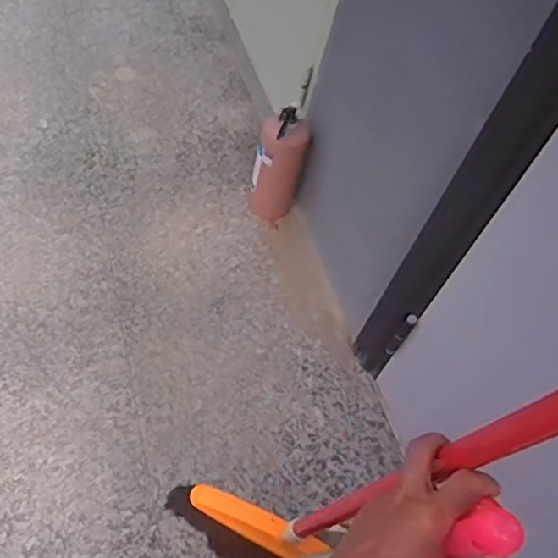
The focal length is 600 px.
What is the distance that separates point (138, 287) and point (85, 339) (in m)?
0.22

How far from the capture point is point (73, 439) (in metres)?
1.37

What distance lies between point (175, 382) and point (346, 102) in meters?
0.83

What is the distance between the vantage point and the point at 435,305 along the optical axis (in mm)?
1310

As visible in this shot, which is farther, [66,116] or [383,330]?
[66,116]

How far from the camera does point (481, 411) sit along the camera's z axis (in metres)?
1.34

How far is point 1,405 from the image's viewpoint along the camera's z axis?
138.2 cm

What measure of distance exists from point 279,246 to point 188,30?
1.15m

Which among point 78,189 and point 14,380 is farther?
point 78,189

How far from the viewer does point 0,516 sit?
124.2 centimetres

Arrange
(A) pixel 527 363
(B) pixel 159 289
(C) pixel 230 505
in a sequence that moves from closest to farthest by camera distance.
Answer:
1. (C) pixel 230 505
2. (A) pixel 527 363
3. (B) pixel 159 289

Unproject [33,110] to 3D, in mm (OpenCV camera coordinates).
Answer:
(-864, -593, 2009)

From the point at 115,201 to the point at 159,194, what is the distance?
14.2cm

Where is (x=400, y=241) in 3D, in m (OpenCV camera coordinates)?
(0.302, -0.095, 1.644)

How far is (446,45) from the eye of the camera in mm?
1222

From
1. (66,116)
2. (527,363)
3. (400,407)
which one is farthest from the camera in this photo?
(66,116)

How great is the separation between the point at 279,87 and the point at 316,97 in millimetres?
435

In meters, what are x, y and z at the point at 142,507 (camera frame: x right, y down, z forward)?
(-0.311, 0.519, 1.316)

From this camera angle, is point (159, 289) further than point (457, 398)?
Yes

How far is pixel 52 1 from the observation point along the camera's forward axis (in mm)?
2396

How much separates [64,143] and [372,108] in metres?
1.03

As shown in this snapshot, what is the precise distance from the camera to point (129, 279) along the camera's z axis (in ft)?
5.49

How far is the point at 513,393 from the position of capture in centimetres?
127.5
